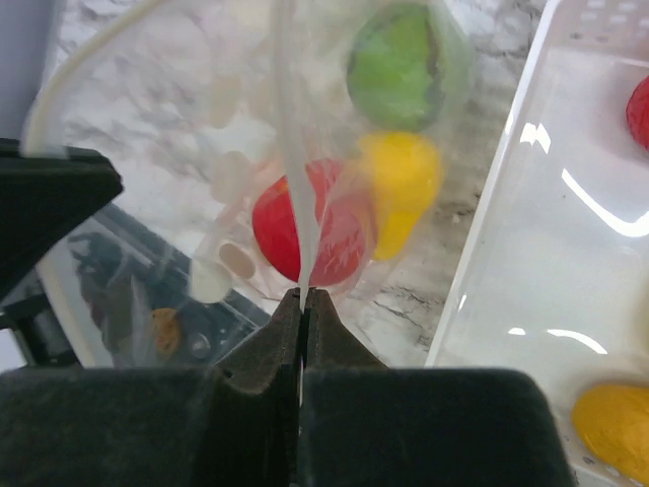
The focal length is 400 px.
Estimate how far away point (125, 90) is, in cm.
42.6
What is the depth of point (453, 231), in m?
0.324
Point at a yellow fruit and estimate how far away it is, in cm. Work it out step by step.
Location: (611, 411)
Edges: (610, 384), (610, 464)
Apparent size = 464 - 384 = 80 px
True size ≈ 5.2 cm
Depth = focal length · true size / apparent size = 400 · 5.2 / 80 = 26.0 cm
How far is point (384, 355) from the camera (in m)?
0.367
